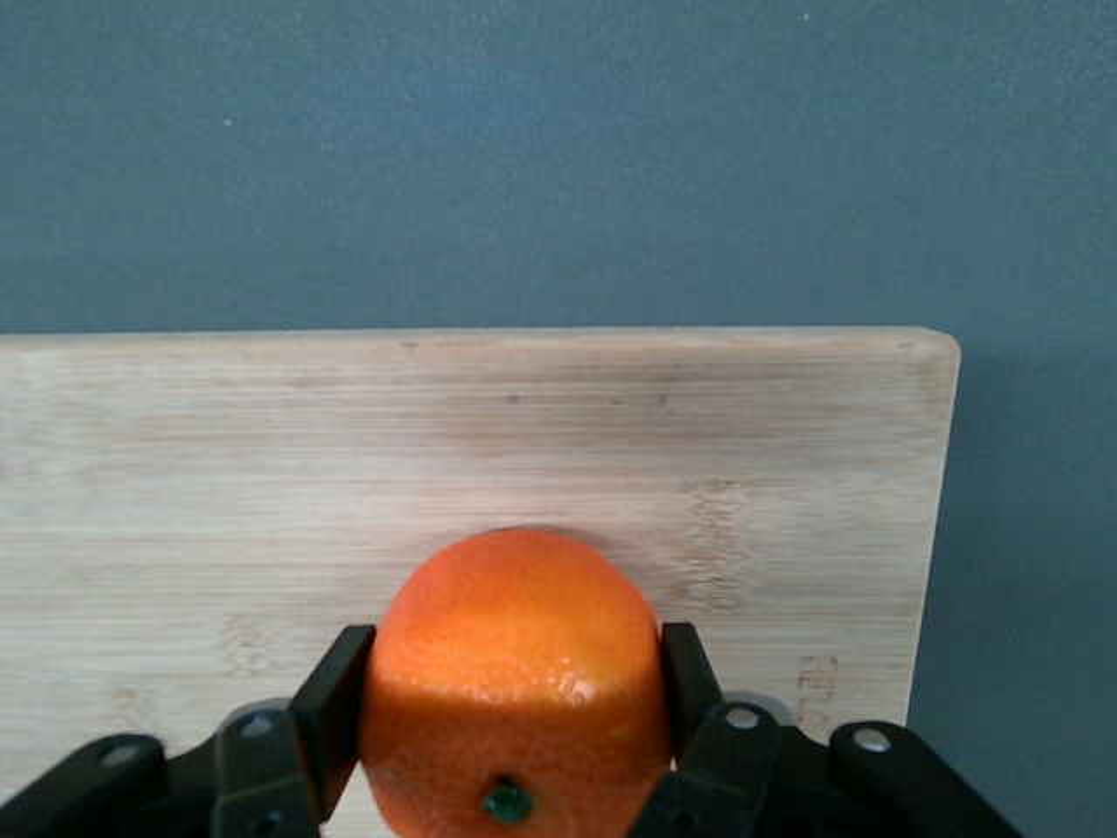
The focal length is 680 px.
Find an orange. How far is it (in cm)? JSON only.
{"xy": [513, 714], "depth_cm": 12.2}
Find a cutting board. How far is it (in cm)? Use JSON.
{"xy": [219, 498], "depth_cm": 17.0}
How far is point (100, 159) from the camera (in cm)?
16.0
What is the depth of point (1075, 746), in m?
0.198
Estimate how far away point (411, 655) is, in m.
0.130
